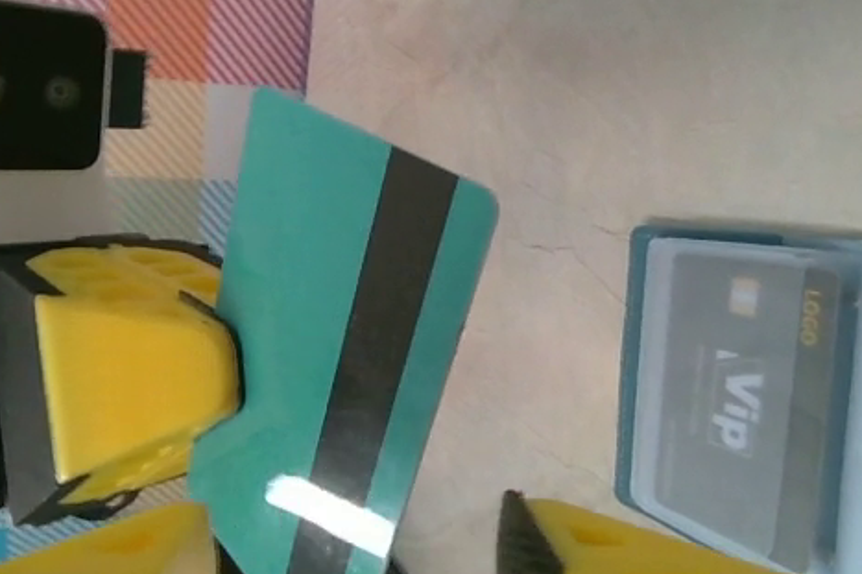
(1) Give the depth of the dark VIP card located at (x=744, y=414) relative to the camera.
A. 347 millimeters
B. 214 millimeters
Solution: B. 214 millimeters
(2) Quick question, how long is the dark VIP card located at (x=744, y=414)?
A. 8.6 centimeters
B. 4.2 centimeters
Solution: A. 8.6 centimeters
